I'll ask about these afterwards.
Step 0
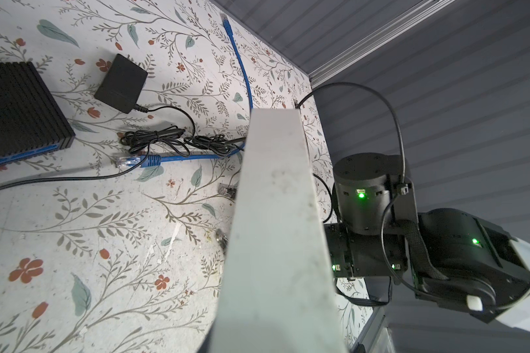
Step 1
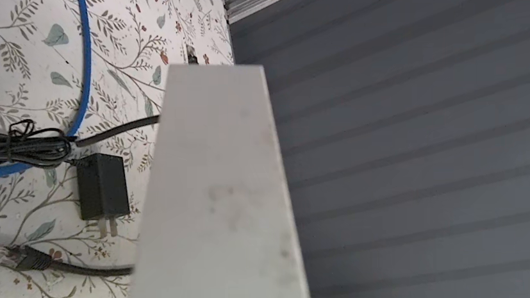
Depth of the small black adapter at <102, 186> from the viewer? about 13.9 inches
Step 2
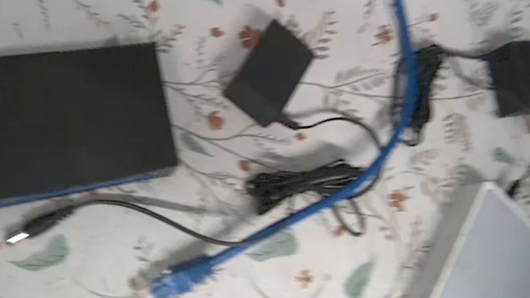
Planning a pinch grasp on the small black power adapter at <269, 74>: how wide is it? about 1.3 inches
